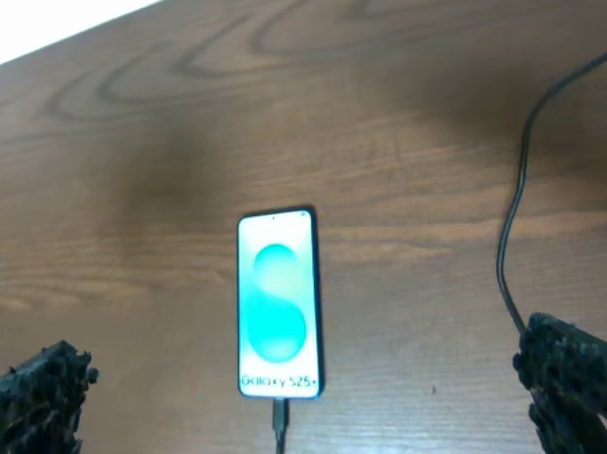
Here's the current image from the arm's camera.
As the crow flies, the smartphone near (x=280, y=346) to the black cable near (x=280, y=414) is fifty-four millimetres.
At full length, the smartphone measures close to one hundred fifty-eight millimetres.
